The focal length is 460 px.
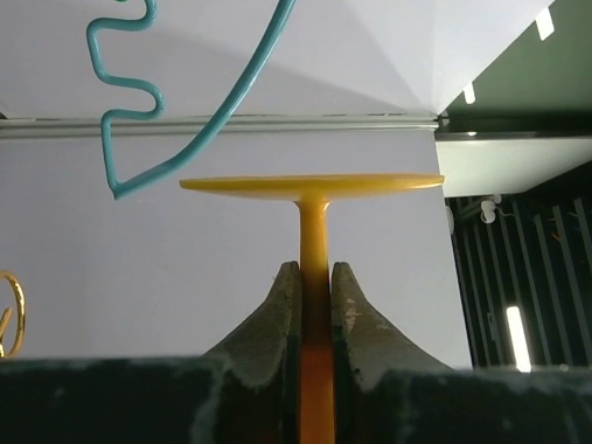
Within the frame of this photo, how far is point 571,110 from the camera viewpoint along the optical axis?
160.0cm

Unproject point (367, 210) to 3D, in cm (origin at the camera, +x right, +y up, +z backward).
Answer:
(16.1, 2.5, -101.6)

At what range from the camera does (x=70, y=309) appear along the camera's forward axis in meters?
0.880

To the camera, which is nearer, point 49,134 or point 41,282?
point 41,282

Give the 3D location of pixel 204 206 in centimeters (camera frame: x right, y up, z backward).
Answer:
(-18.9, 3.3, -96.5)

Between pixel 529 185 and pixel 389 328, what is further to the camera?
pixel 529 185

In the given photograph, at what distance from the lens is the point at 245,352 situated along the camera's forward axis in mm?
79

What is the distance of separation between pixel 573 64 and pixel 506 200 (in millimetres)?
1278

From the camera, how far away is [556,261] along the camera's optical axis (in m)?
2.300

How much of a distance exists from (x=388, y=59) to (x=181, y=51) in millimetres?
357

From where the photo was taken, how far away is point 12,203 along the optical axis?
910 mm

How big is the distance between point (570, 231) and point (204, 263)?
6.555 ft

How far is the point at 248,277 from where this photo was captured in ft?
3.093

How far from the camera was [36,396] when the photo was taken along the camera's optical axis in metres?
0.034

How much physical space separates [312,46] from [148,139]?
431 millimetres

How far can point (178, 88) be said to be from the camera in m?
0.845

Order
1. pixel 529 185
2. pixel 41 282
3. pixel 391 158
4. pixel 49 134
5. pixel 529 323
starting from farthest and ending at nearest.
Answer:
pixel 529 323 > pixel 529 185 > pixel 391 158 > pixel 49 134 > pixel 41 282

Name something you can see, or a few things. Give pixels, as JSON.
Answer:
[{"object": "wine glass", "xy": [312, 182]}, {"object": "gold scroll", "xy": [21, 314]}]
